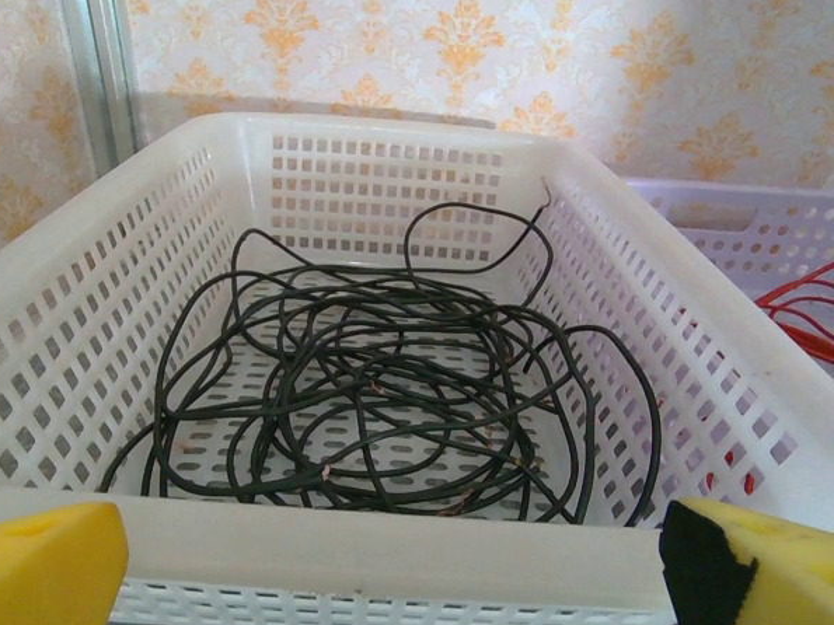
Measured along the approach axis, the fingertips are short of the white basket at (53, 331) by 10.2 cm.
To line up with the white basket at (53, 331), the gripper must shift left.
